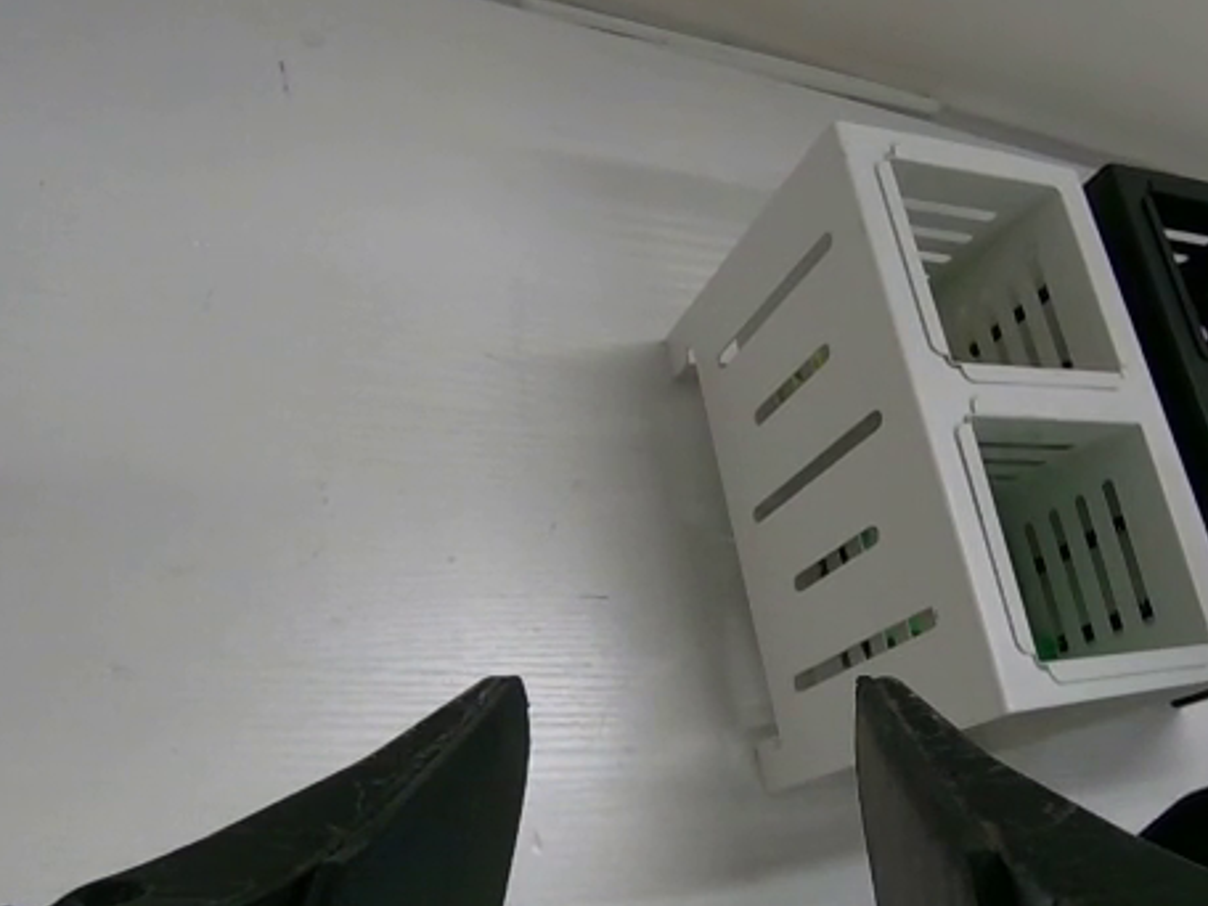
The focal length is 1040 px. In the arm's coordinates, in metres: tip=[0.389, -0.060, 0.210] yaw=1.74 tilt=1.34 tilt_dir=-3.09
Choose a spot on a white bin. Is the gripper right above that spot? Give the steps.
White bin: at (968, 523)
Spot straight below the gripper: (421, 886)
Offset right in the picture ≈ 0.113 m
Offset up in the picture ≈ 0.086 m
Picture right, in the arm's axes = (cos(yaw), sin(yaw)) = (cos(1.74), sin(1.74)) = (-0.168, 0.986)
Picture up, in the arm's axes = (-sin(yaw), cos(yaw)) = (-0.986, -0.168)
Move = offset right × picture right + offset up × picture up = 0.113 × (-0.168, 0.986) + 0.086 × (-0.986, -0.168) = (-0.104, 0.097) m
Goal = tip + move = (0.389, -0.060) + (-0.104, 0.097) = (0.285, 0.037) m
Length of the move = √((-0.104)² + 0.097²) = 0.142 m
Lined up (within 0.02 m)? 0.142 ≥ 0.02, so no
